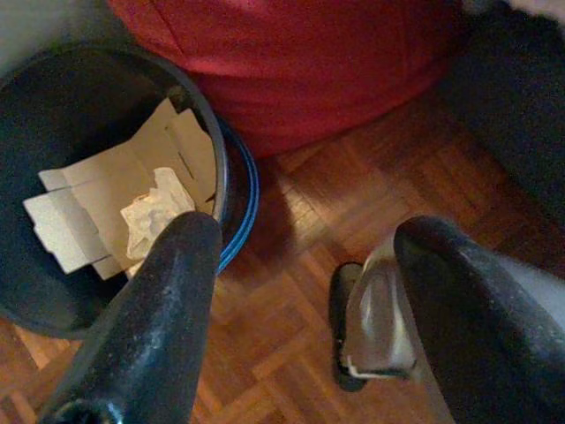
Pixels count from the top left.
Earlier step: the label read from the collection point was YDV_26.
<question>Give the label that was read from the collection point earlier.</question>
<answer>The label was YDV_26.</answer>
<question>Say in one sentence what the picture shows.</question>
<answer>The picture shows a gripper's two dark fingers above a wooden floor, next to a round bin with cardboard in it.</answer>
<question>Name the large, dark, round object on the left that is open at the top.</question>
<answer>It is a bin.</answer>
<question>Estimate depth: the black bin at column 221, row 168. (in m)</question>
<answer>0.343 meters</answer>
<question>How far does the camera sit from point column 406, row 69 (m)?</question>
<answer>0.448 meters</answer>
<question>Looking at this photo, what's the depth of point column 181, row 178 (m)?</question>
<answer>0.465 meters</answer>
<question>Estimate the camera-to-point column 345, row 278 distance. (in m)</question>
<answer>0.569 meters</answer>
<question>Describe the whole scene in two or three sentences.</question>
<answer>A dark round bin holding flattened cardboard and a crumpled piece of paper or similar material stands on a wooden parquet floor. Two dark gripper fingers reach in from the bottom of the view, and something covered in red fabric is at the top. A dark, elongated object lies on the floor, partly hidden behind the right finger and a pale, shiny part beside it.</answer>
